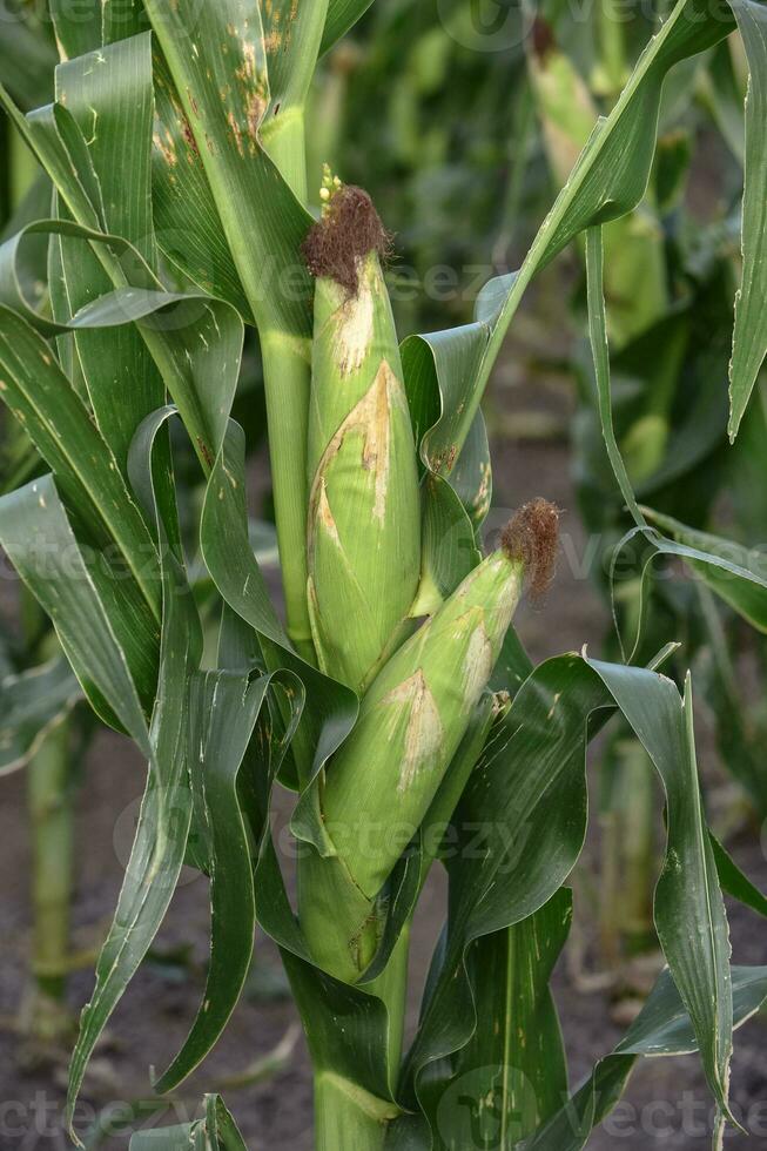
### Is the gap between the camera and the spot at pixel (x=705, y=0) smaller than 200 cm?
Yes.

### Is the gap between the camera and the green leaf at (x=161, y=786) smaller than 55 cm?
No.

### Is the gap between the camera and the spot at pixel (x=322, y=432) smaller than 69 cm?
No.

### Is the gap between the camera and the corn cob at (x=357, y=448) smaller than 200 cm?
Yes.

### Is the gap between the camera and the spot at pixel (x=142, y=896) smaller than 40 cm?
No.

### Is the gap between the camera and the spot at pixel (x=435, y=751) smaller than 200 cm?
Yes.

